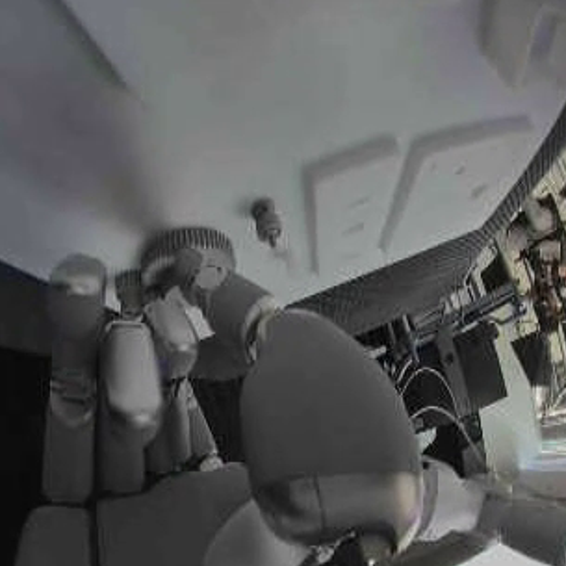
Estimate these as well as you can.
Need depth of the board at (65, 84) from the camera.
4.8 centimeters.
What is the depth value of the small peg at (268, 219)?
12.9 centimeters.
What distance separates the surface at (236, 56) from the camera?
6.8 centimeters.
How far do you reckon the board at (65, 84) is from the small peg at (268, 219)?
10.1 centimeters.
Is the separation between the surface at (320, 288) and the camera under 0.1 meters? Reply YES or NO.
NO.
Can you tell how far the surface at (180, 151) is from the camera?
9.0 centimeters.
